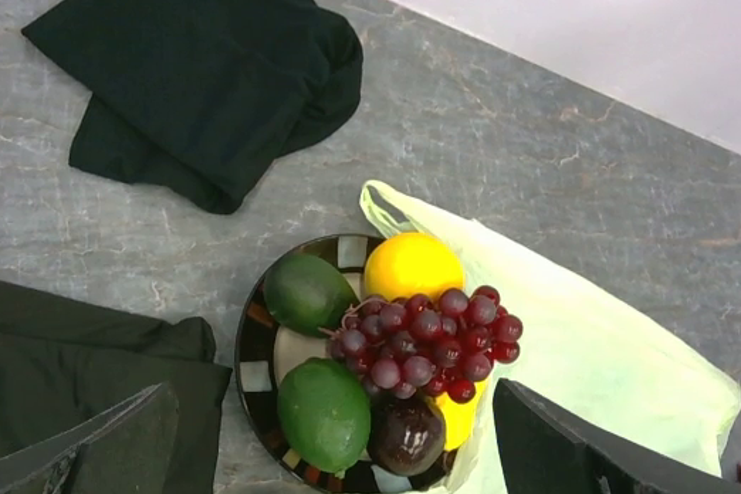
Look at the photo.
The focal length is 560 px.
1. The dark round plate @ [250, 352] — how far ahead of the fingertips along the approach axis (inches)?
6.9 in
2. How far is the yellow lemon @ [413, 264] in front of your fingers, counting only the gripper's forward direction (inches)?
8.8 in
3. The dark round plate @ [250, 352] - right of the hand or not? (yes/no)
No
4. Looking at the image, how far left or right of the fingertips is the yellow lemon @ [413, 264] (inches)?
Right 2.3 in
